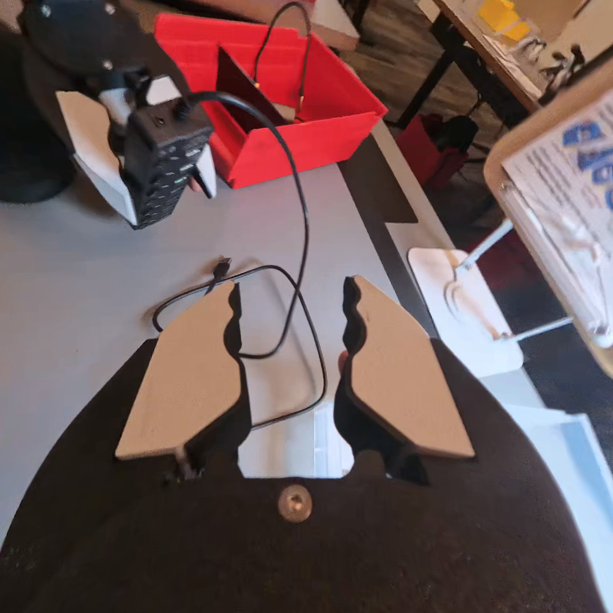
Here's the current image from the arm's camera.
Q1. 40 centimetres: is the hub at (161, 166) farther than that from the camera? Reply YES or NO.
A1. NO

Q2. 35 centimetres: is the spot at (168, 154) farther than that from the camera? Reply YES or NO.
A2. NO

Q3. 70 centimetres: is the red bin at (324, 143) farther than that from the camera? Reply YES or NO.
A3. NO

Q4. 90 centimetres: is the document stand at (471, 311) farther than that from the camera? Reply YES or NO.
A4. NO

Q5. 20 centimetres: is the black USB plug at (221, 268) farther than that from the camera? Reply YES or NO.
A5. YES

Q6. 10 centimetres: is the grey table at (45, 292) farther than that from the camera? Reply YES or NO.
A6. YES

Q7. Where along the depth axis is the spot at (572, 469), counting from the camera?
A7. Somewhere near 32.8 centimetres.

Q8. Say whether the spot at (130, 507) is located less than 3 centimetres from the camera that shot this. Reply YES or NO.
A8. NO

